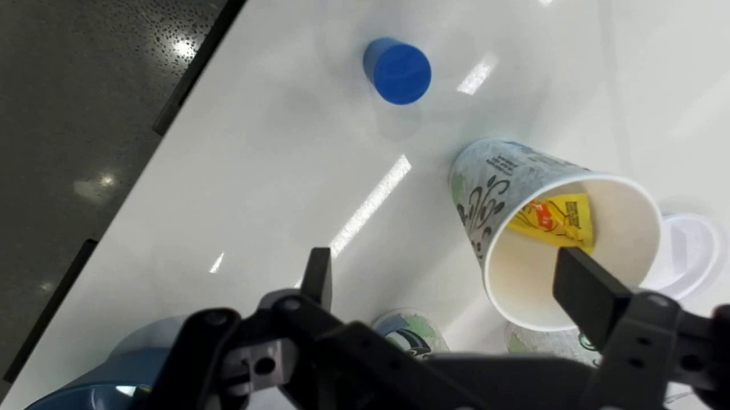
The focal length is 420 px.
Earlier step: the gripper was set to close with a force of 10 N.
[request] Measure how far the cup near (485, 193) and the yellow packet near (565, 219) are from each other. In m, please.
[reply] Around 0.067 m.
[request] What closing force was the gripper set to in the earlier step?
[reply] 10 N
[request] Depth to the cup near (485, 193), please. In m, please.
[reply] Around 0.227 m.
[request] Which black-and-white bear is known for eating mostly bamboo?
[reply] The giant panda
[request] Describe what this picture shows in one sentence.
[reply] A black gripper reaches over a glossy white table holding a patterned paper cup with a yellow packet inside, a small blue cylindrical object and a few other items.
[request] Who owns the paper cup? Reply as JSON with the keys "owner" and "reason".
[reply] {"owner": null, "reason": "The photo can't show who owns the cup."}
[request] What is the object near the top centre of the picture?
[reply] A small blue cylindrical object
